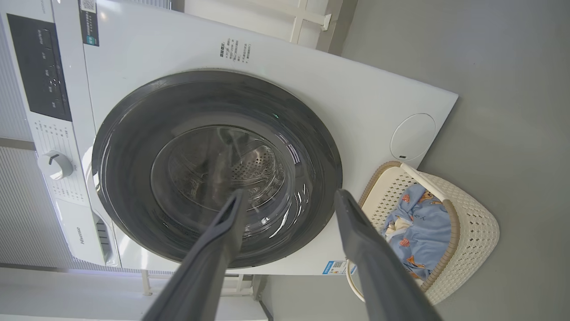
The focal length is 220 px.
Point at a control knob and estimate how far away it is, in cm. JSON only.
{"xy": [55, 164], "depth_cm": 36.7}
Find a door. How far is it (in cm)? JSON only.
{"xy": [129, 134], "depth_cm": 34.9}
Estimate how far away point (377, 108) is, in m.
0.423
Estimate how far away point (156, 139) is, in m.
0.374
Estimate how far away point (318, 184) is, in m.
0.441
